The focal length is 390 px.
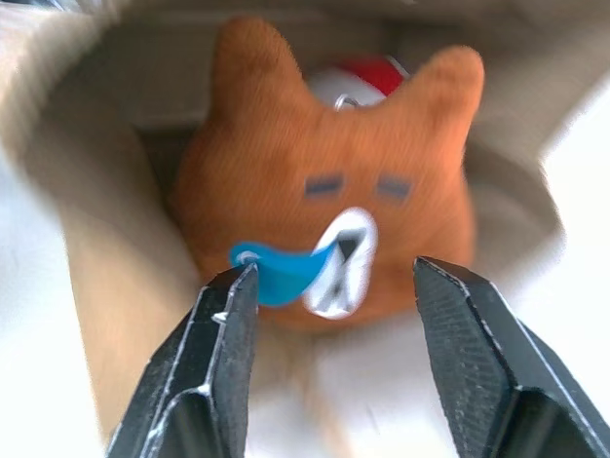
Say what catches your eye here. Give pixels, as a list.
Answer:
- white rocket (371, 74)

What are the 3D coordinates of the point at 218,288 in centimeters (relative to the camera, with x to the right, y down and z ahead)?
(-1.8, 1.3, 8.0)

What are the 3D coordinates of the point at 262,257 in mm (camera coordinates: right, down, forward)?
(-13, 9, 113)

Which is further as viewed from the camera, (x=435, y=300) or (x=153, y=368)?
(x=435, y=300)

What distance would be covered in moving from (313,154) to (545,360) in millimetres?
73

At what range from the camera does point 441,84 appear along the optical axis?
115mm

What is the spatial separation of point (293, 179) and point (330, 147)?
0.01 m

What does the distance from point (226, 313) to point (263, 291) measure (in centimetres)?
4.5

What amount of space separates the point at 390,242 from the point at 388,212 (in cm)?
1.0

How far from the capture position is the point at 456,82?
0.12 meters

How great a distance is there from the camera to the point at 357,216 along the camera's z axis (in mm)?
114

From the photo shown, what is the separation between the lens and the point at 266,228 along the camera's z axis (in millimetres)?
111

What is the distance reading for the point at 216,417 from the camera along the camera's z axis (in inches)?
2.45

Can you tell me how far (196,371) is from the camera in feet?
0.20

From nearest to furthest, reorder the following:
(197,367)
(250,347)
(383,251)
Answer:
1. (197,367)
2. (250,347)
3. (383,251)

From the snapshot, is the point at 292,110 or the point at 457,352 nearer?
the point at 457,352

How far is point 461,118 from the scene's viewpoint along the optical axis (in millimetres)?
120

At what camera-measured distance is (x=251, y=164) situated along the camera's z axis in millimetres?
108
